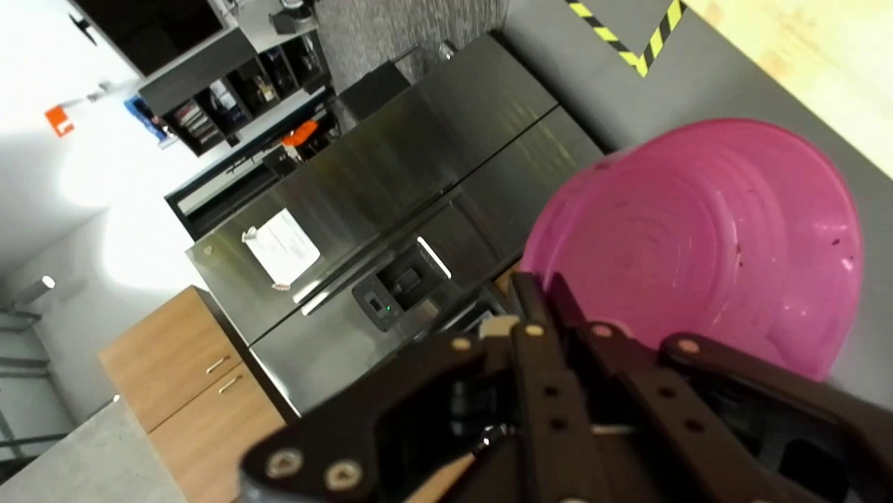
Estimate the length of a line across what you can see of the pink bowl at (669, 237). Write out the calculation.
Physical size: about 11.1 cm
Edge pixels: (547, 204), (862, 265)
Size in the image = sqrt((862 - 547)^2 + (265 - 204)^2) = 321 px
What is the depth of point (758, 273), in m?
0.195
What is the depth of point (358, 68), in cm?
533.1
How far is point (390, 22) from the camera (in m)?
3.711
